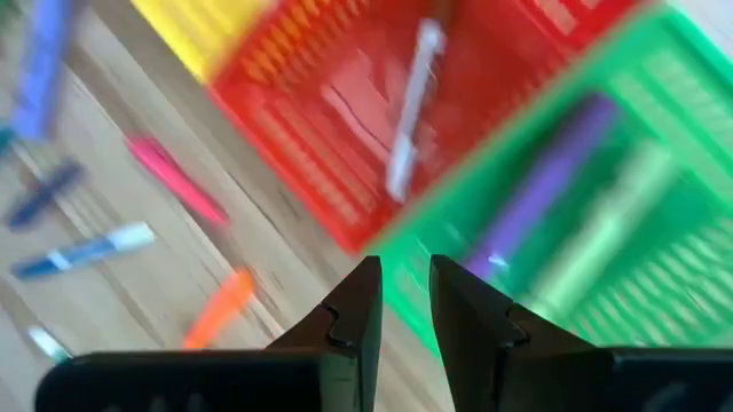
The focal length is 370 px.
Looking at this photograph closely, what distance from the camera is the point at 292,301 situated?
0.244 meters

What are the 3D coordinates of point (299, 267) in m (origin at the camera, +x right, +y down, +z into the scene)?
(-0.047, 0.040, 0.239)

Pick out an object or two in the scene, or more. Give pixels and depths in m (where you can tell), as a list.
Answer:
- purple marker (548, 182): 0.176 m
- yellow mesh basket (202, 28)
- green mesh basket (676, 103)
- pale green marker (606, 218): 0.173 m

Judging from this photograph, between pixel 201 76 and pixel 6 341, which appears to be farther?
pixel 6 341

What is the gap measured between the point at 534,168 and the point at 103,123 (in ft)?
0.942

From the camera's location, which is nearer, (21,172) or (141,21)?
(141,21)

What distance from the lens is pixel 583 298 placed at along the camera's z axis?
19.1cm

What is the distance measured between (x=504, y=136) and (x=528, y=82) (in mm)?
63

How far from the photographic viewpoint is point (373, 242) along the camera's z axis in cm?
16.3

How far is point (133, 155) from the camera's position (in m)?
0.250

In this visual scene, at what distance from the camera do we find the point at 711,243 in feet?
0.567

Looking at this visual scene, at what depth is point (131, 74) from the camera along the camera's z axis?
0.251 meters

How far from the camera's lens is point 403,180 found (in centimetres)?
20.5

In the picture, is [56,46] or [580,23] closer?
[580,23]

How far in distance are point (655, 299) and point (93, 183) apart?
364 millimetres

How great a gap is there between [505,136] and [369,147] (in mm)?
88

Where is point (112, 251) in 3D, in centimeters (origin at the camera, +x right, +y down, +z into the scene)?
(-19.4, 3.4, 27.4)

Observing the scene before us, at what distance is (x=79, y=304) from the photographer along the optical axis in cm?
29.4
